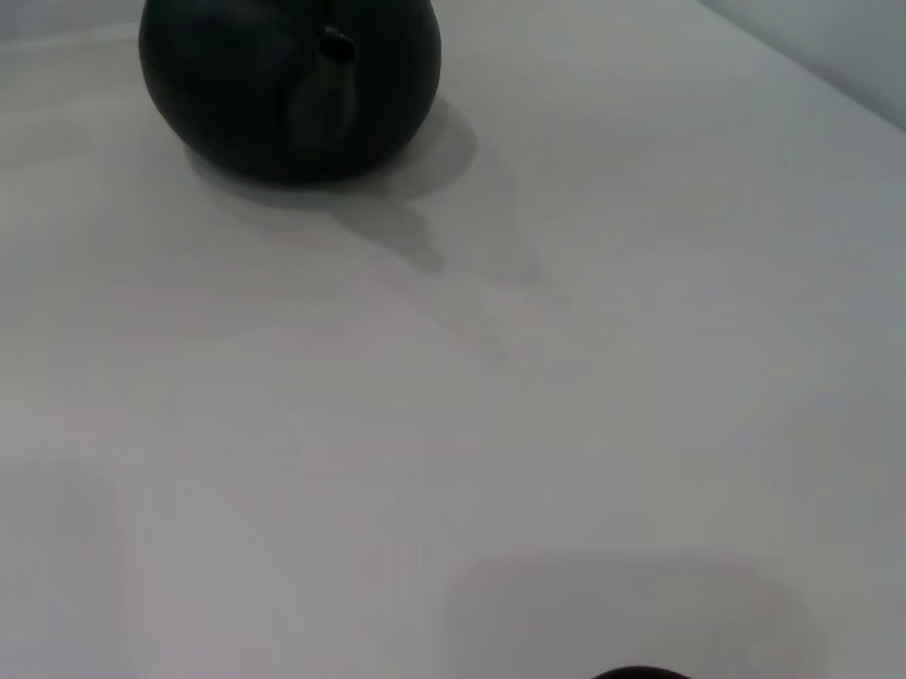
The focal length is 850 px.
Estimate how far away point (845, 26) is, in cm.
47.7
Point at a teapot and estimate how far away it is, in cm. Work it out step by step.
Location: (290, 85)
Endpoints: (150, 93), (435, 93)
Size in pixels = 435 - 150 = 285 px
True size: about 12.2 cm
Distance from the camera = focal length * true size / size in pixels = 850 * 12.2 / 285 = 36.4 cm
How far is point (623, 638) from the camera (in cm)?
23.3
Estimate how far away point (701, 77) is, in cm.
49.7
